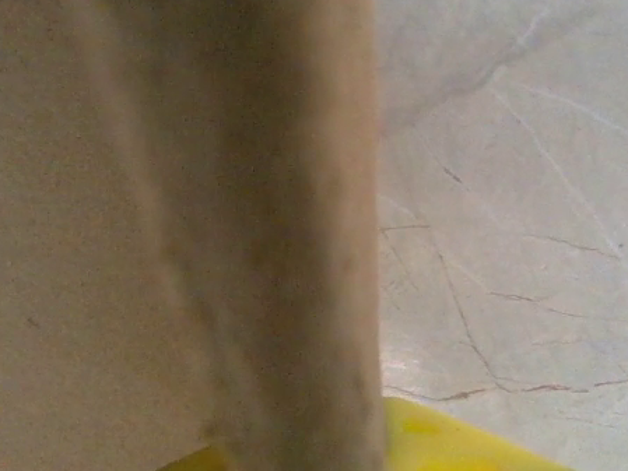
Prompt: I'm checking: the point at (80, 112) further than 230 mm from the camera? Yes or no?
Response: no

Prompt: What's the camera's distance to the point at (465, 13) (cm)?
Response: 11.5 cm

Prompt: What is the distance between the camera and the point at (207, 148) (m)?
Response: 0.117 m

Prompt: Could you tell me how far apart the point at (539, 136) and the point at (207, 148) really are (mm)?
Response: 74 mm

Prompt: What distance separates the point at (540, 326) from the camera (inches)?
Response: 5.5 in

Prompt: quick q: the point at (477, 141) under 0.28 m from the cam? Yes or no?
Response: yes

